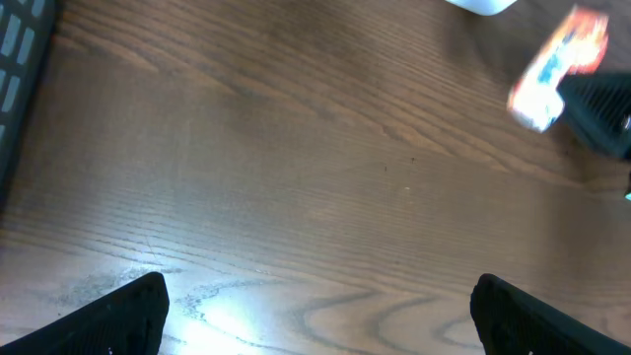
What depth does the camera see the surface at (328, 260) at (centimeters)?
The surface at (328, 260) sits about 36.1 cm away.

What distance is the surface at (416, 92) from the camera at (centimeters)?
That's 38.6 cm.

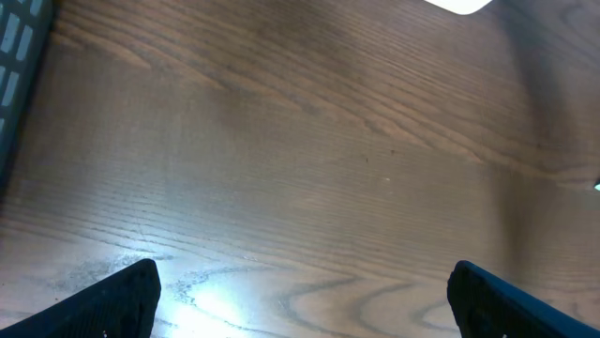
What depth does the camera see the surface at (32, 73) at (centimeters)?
The surface at (32, 73) sits about 26.4 cm away.

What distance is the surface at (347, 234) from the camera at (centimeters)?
That's 37.3 cm.

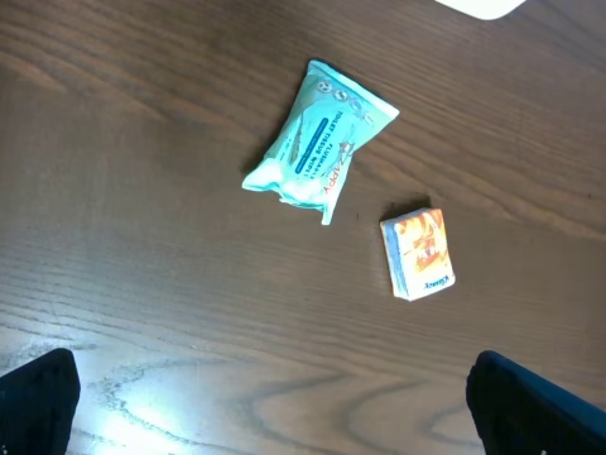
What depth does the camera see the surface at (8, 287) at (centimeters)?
The surface at (8, 287) sits about 27.7 cm away.

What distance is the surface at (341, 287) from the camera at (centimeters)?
That's 37.9 cm.

